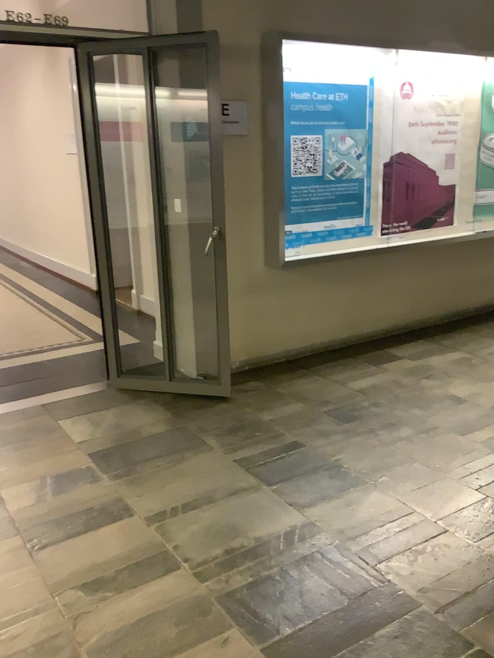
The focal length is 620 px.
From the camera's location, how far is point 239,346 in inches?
174

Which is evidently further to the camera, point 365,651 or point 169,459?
point 169,459

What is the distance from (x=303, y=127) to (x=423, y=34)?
4.22ft

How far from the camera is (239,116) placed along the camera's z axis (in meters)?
4.05

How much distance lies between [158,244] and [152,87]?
100 centimetres

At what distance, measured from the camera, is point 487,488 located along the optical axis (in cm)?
280

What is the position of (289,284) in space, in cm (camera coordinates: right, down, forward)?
(31, -32, 455)

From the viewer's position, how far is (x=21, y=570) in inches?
91.2

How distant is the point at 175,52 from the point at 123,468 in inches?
89.6

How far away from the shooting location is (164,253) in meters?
4.27

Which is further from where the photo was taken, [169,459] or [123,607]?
[169,459]

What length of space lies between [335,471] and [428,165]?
291 cm

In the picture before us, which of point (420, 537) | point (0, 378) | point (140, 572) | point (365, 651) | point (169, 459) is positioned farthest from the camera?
point (0, 378)

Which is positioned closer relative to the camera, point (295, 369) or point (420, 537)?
point (420, 537)

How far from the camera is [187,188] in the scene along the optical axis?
3782mm

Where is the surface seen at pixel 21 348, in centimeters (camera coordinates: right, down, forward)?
(-178, 16, 489)

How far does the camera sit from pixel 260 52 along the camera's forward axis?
13.1 feet

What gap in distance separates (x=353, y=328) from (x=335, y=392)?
3.53ft

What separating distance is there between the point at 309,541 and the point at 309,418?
121 cm

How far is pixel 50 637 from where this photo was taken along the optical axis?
1996mm

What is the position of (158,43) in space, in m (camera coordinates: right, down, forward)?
(-0.50, -1.59, 3.48)

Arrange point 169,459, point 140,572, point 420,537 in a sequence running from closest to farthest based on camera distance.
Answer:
point 140,572, point 420,537, point 169,459

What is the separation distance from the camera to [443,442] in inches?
129
